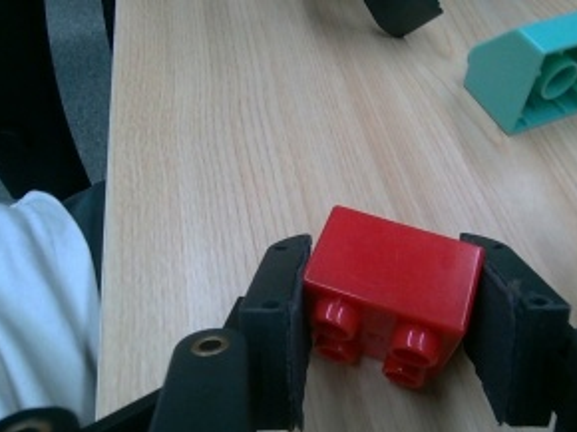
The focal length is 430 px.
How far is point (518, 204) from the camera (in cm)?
12.9
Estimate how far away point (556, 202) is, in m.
0.13
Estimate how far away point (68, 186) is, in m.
0.34
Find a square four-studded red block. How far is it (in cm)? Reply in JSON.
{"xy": [392, 273], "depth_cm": 7.0}
